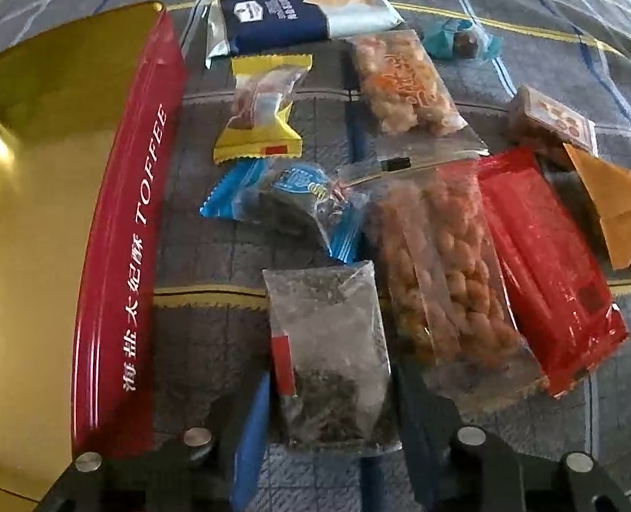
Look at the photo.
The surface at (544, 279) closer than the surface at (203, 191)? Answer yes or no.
yes

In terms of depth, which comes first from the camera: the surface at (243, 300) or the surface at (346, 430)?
the surface at (346, 430)

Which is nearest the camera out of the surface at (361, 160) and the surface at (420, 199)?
the surface at (420, 199)

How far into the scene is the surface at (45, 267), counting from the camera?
14.5 centimeters

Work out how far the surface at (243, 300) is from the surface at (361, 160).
8.2 centimeters

